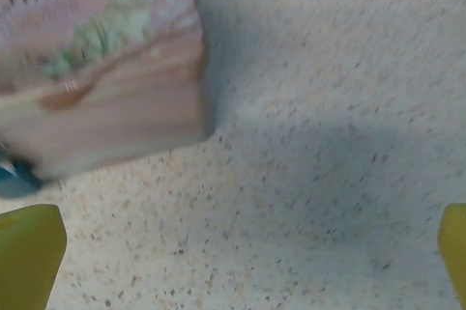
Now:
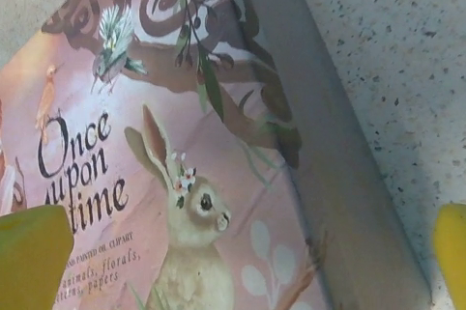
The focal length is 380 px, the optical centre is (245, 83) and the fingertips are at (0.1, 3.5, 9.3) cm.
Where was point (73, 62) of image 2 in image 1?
out of view
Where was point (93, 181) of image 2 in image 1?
out of view
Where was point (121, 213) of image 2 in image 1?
out of view
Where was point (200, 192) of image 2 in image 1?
out of view
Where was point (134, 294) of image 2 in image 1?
[72, 23]
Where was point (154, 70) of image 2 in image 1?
out of view
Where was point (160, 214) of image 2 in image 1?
out of view
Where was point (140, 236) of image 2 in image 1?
[85, 1]
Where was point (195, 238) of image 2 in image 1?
[130, 1]
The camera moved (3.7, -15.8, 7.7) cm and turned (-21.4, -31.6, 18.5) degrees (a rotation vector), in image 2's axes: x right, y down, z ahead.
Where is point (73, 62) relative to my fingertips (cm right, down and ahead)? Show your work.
In image 1: out of view, so can't triangulate
Depth: about 17.0 cm
Right of the camera = (x - centre x) * depth / focal length = (73 - 245) * 17.0 / 380 = -7.7 cm
Down from the camera = (y - centre y) * depth / focal length = (62 - 83) * 17.0 / 380 = -0.9 cm
From the fingertips = (right, down, depth) - fingertips = (-7.7, -0.9, 17.0) - (0.1, 3.5, 9.3) = (-7.8, -4.4, 7.7) cm
Would closing now pinch that exact spot? no
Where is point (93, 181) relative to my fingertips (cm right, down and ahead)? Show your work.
In image 1: out of view, so can't triangulate
Depth: about 14.4 cm
Right of the camera = (x - centre x) * depth / focal length = (93 - 245) * 14.4 / 380 = -5.8 cm
Down from the camera = (y - centre y) * depth / focal length = (181 - 83) * 14.4 / 380 = 3.7 cm
From the fingertips = (right, down, depth) - fingertips = (-5.8, 3.7, 14.4) - (0.1, 3.5, 9.3) = (-5.9, 0.2, 5.1) cm
Would closing now pinch that exact spot? no
